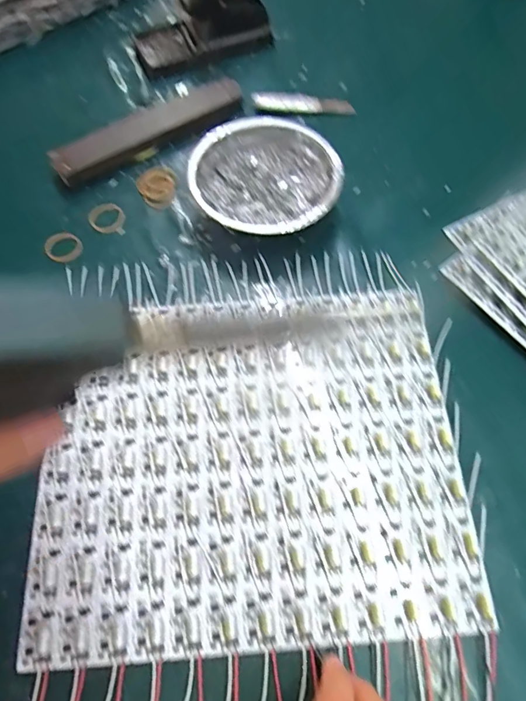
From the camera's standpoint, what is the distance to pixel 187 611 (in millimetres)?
284

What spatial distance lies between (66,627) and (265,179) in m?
0.384

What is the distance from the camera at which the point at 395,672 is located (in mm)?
273

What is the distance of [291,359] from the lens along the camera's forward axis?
13.80 inches

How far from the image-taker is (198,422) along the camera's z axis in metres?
0.334

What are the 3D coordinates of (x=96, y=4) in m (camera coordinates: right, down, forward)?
(-0.204, -0.423, 0.560)

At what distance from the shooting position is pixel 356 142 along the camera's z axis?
45.6 cm

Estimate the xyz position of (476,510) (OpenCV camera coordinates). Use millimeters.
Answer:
(142, 107, 306)

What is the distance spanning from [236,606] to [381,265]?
0.283m

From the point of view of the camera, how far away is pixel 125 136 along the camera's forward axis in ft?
1.434

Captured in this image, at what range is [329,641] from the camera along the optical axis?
0.911ft

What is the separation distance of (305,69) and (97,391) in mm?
417

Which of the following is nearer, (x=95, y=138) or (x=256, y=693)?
(x=256, y=693)

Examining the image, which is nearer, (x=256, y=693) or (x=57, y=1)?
(x=256, y=693)

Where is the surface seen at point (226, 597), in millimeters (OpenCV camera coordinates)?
(-23, 155, 287)

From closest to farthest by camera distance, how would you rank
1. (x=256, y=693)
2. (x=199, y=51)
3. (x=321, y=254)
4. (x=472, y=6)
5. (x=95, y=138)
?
(x=256, y=693)
(x=321, y=254)
(x=95, y=138)
(x=199, y=51)
(x=472, y=6)

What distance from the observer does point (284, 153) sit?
0.432 m

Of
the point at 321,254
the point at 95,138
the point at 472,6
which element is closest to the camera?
the point at 321,254

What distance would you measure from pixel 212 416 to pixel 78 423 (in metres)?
0.097

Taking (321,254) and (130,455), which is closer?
(130,455)

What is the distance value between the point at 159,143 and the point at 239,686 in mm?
454

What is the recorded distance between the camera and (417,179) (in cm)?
43.8

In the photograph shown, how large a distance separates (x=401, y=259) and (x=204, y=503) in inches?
10.19
